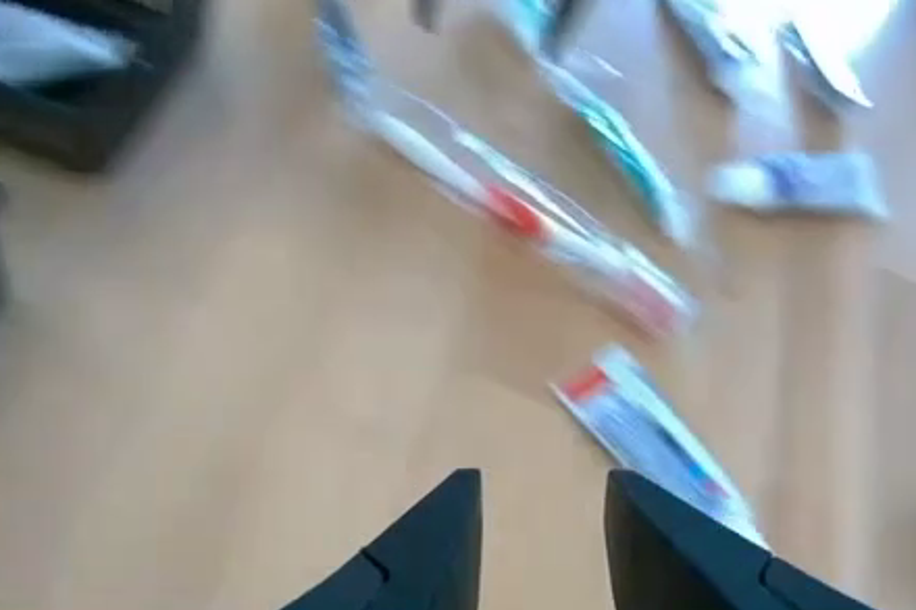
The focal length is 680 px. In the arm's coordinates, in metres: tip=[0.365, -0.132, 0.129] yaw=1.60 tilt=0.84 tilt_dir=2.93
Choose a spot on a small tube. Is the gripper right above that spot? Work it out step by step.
Small tube: pixel (652, 425)
Going straight down, the gripper lands at: (406, 608)
Gap right in the picture ≈ 0.089 m
Gap up in the picture ≈ 0.068 m
Picture right, in the arm's axes = (cos(yaw), sin(yaw)) = (cos(1.60), sin(1.60)) = (-0.029, 1.000)
Picture up, in the arm's axes = (-sin(yaw), cos(yaw)) = (-1.000, -0.029)
Move = gap right × picture right + gap up × picture up = 0.089 × (-0.029, 1.000) + 0.068 × (-1.000, -0.029) = (-0.071, 0.087) m
Goal = tip + move = (0.365, -0.132) + (-0.071, 0.087) = (0.294, -0.045) m
Length of the move = √((-0.071)² + 0.087²) = 0.112 m
Lined up (within 0.02 m)? 0.112 ≥ 0.02, so no
